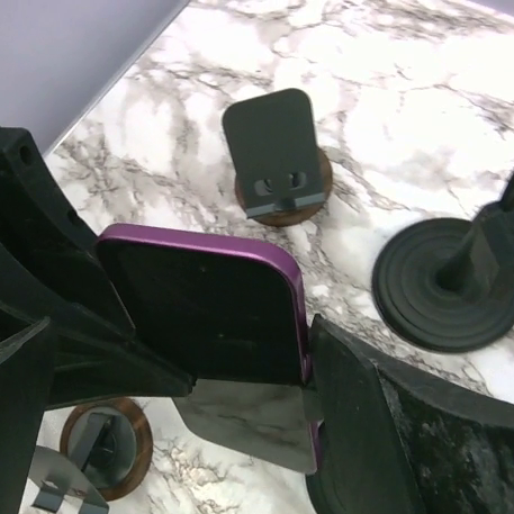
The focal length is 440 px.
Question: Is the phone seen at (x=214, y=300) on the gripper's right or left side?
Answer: Right

